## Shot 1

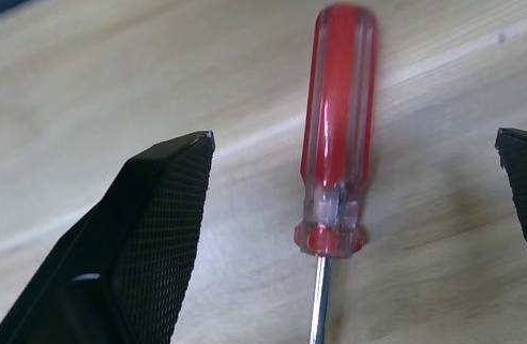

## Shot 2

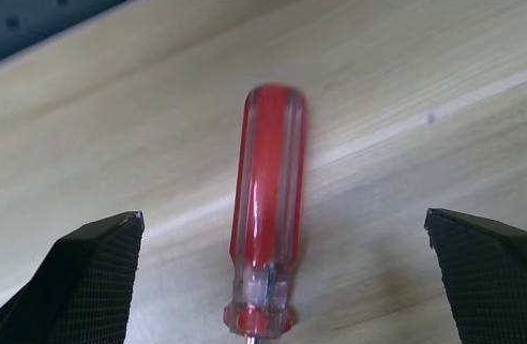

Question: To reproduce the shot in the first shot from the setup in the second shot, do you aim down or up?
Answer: Down

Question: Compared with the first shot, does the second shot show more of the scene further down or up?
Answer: Up

